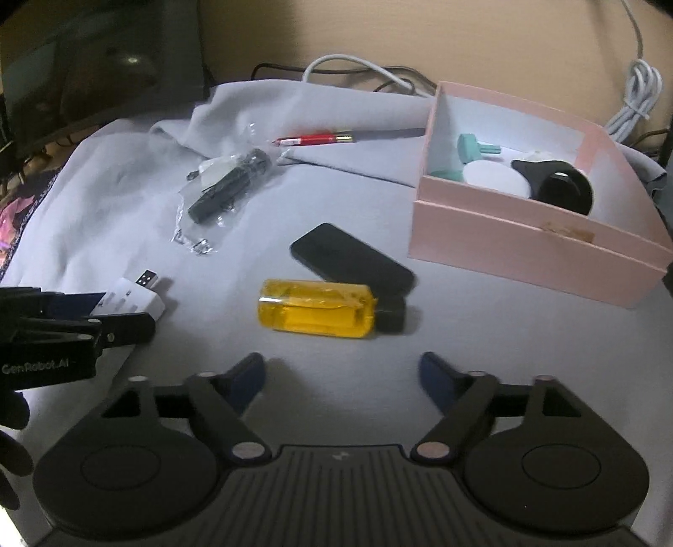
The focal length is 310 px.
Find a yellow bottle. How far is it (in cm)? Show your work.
Position in the image: (316, 314)
Edge pixels: (258, 303), (404, 315)
Span in pixels = √((404 - 258)² + (315 - 303)²) = 146 px
True span ≈ 7.9 cm
Distance = focal length · true span / span in pixels = 310 · 7.9 / 146 = 16.8 cm
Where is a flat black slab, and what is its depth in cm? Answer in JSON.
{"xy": [351, 262], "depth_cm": 20.7}
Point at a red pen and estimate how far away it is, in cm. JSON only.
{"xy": [316, 139], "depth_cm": 30.1}
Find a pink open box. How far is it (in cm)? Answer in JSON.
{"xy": [525, 248], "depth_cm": 16.9}
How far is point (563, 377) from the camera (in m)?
0.15
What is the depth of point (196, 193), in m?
0.28
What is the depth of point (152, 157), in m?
0.31
